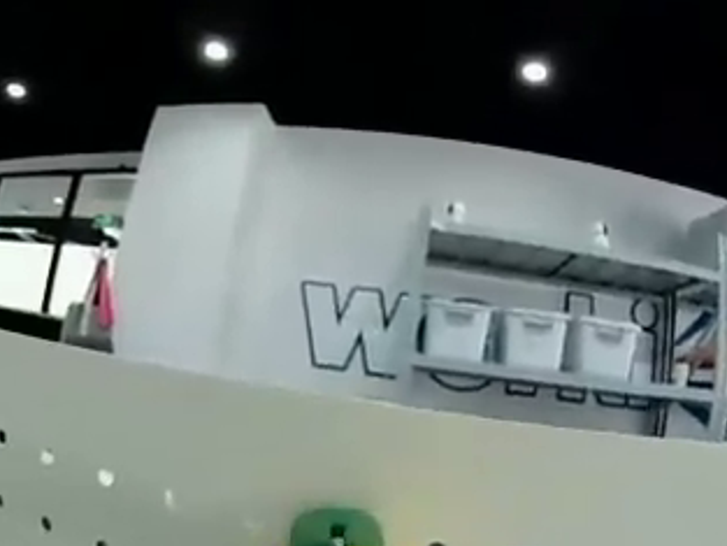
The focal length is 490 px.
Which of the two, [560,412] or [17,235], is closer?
[560,412]

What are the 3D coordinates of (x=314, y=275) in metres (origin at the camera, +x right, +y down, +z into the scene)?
(-0.264, 0.012, 2.666)

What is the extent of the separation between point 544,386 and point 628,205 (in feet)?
4.03

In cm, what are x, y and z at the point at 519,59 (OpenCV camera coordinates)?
(87.5, -121.3, 248.4)

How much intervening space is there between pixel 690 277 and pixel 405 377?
1535 millimetres

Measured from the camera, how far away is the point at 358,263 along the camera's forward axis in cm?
266.9

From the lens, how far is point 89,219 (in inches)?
132.15

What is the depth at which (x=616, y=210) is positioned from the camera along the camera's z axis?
266.6 centimetres

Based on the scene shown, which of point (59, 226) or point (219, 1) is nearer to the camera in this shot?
point (219, 1)

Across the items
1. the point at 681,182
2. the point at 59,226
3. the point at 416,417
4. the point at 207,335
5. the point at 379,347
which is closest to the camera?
the point at 416,417

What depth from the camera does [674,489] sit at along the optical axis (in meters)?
0.11

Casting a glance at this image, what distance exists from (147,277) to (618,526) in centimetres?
264.6

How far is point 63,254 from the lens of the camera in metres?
3.31

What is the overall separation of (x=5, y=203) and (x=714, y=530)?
483.5 centimetres

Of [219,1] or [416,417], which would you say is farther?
[219,1]

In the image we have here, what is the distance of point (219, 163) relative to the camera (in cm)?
259.9

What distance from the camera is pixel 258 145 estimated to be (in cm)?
270.8

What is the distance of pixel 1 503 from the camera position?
13.0 cm

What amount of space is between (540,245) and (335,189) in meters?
1.23

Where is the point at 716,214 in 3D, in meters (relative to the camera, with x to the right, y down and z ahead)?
(1.949, -0.376, 2.196)

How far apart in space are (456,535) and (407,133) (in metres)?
2.91

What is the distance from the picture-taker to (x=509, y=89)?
2711mm

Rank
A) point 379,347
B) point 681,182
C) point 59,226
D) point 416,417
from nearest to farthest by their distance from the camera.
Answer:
point 416,417, point 379,347, point 681,182, point 59,226
